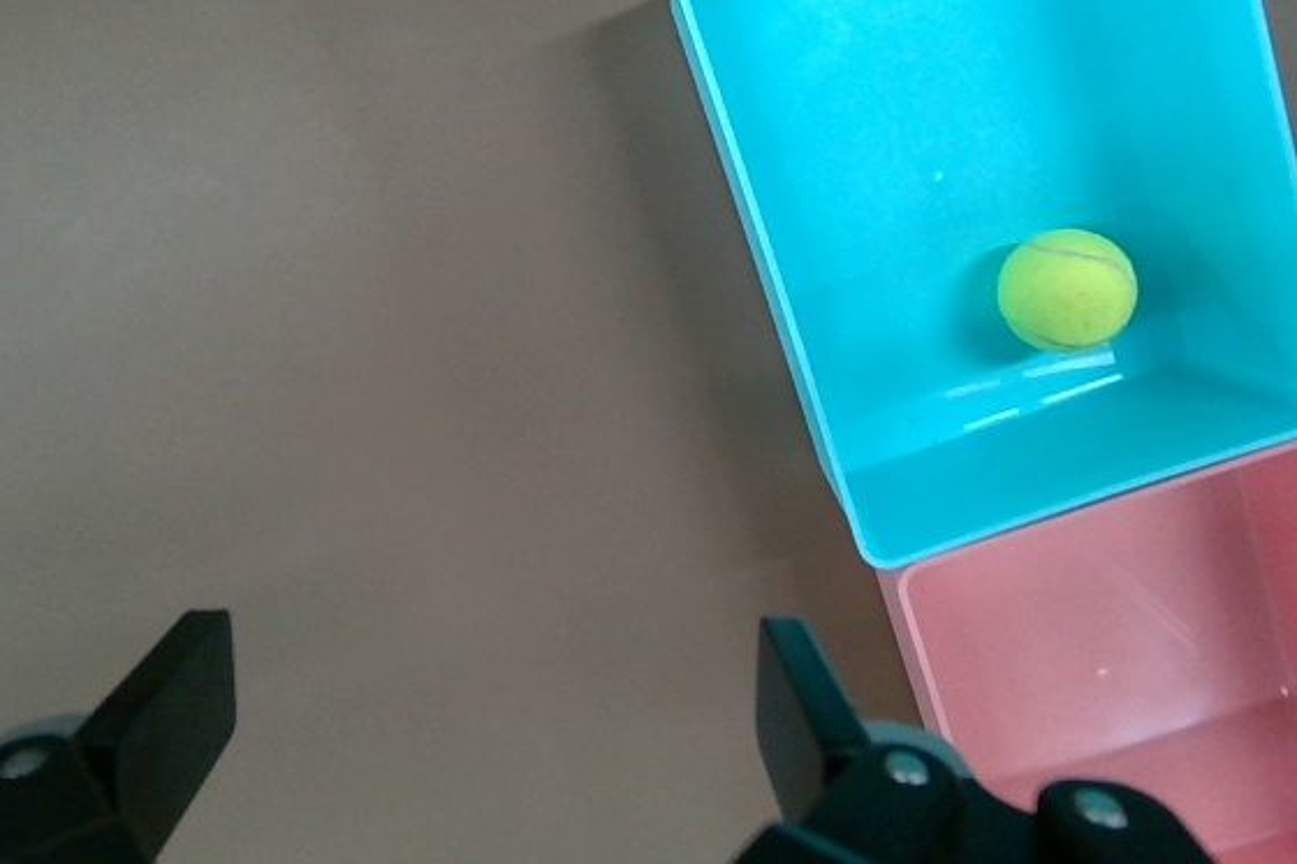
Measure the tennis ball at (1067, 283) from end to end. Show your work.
True span ≈ 6.5 cm
Opposite edges: (1067, 230), (1067, 350)
Span in the image = 350 - 230 = 120 px
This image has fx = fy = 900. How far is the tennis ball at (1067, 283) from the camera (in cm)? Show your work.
Depth = focal length · true span / span in the image = 900 · 6.5 / 120 = 48.8 cm
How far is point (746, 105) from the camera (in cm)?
50.4
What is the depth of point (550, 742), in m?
0.57
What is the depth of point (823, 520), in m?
0.54
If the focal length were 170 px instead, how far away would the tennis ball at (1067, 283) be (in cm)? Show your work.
Depth = focal length · true span / span in the image = 170 · 6.5 / 120 = 9.2 cm
